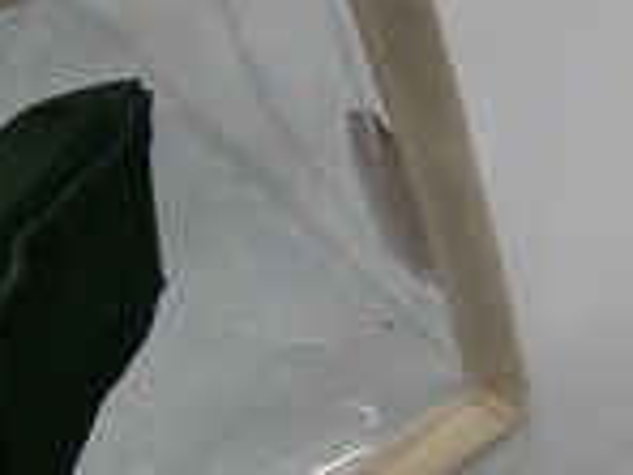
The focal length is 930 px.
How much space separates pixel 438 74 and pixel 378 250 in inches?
3.49

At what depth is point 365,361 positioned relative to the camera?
0.188 meters

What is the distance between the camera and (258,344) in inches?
7.74

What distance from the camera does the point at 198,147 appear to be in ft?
0.813

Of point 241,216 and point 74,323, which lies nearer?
point 74,323

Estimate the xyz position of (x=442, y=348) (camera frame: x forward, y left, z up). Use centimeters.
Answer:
(18.6, -2.5, -2.2)

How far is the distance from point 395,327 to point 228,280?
41 mm

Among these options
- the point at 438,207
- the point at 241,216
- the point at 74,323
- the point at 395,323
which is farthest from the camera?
the point at 241,216

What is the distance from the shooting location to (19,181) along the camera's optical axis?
0.274 ft

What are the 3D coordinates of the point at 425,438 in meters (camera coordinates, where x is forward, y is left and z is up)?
(0.169, -0.020, -0.035)

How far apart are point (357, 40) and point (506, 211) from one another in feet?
0.312

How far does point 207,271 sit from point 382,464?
6.7cm

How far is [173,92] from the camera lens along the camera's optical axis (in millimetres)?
269

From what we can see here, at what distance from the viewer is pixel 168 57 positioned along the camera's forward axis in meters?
0.275

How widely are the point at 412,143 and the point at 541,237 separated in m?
0.080

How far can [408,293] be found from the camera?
198 millimetres

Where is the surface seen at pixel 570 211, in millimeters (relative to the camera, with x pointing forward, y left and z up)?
(205, -58, 6)

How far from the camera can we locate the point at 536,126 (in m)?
0.228

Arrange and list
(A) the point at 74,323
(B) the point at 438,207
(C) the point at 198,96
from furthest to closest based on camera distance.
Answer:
(C) the point at 198,96 > (B) the point at 438,207 > (A) the point at 74,323

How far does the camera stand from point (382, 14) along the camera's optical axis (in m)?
0.117

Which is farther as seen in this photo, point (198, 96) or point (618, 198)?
point (198, 96)
